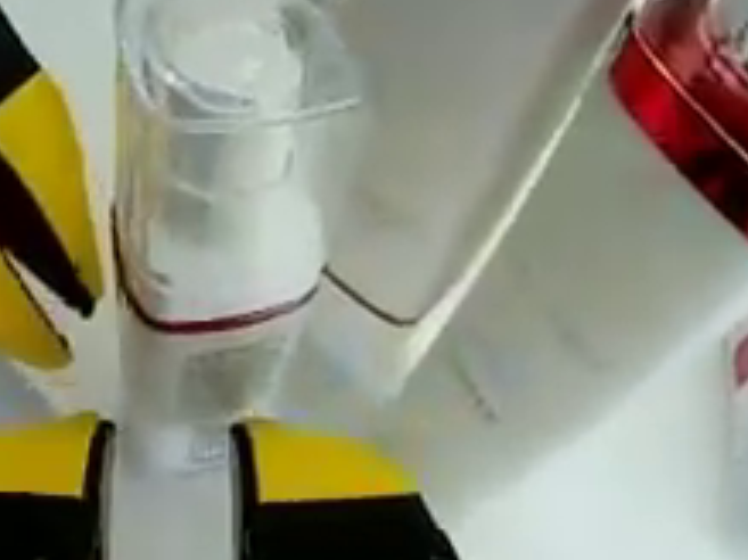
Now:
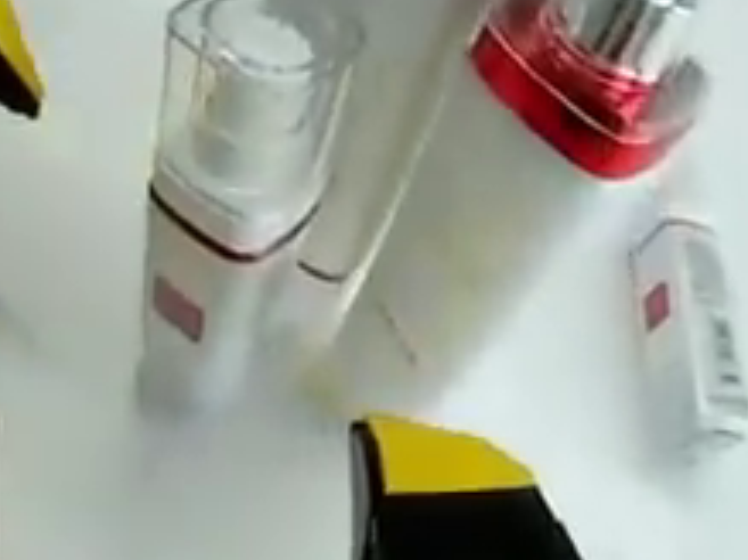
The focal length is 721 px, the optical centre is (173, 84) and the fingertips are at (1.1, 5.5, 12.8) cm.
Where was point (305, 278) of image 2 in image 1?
[367, 320]
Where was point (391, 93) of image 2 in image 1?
[501, 111]
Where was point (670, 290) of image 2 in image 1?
out of view
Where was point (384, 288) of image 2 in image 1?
[464, 338]
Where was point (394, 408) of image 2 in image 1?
[463, 472]
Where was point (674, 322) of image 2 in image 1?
out of view
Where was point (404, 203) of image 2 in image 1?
[504, 241]
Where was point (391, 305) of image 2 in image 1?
[468, 358]
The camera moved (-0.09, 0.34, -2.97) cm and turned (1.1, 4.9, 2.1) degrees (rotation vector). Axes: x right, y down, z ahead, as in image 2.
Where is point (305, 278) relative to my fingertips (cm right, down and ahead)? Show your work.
Same point in image 1: (367, 320)
Lens distortion: too large to triangulate
Estimated depth ≈ 18.9 cm
Right of the camera ≈ 3.6 cm
Down from the camera ≈ 5.3 cm
From the fingertips = (right, down, depth) - fingertips = (3.6, 5.3, 18.9) - (1.1, 5.5, 12.8) = (2.5, -0.2, 6.1) cm
Between the fingers? no
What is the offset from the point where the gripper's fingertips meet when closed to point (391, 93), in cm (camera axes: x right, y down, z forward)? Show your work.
Same point in image 1: (501, 111)
Lens distortion: too large to triangulate
Estimated depth ≈ 14.1 cm
Right of the camera = (x - centre x) × depth / focal length = (391 - 173) × 14.1 / 721 = 4.3 cm
Down from the camera = (y - centre y) × depth / focal length = (93 - 84) × 14.1 / 721 = 0.2 cm
From the fingertips = (right, down, depth) - fingertips = (4.3, 0.2, 14.1) - (1.1, 5.5, 12.8) = (3.2, -5.3, 1.3) cm
Between the fingers? no
